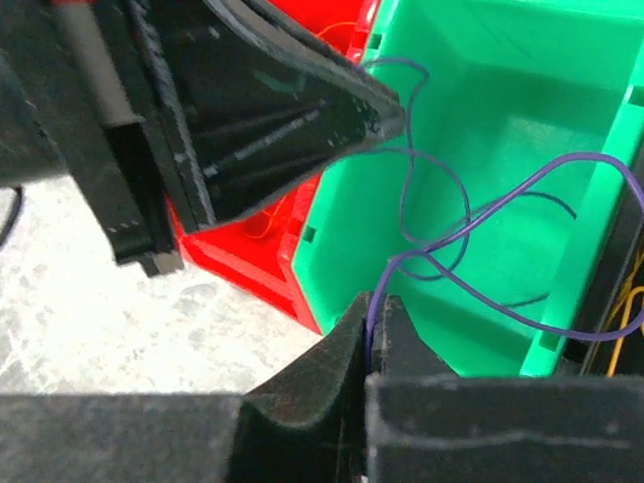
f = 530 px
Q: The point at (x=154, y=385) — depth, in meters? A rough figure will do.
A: Approximately 0.41 meters.
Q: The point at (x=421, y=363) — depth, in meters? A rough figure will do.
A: Approximately 0.09 meters.
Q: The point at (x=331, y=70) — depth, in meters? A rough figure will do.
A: Approximately 0.16 meters.
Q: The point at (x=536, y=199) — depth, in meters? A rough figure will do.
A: Approximately 0.25 meters.
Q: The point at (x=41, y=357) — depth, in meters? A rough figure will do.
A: Approximately 0.50 meters.
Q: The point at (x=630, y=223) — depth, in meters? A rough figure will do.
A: Approximately 0.16 meters.
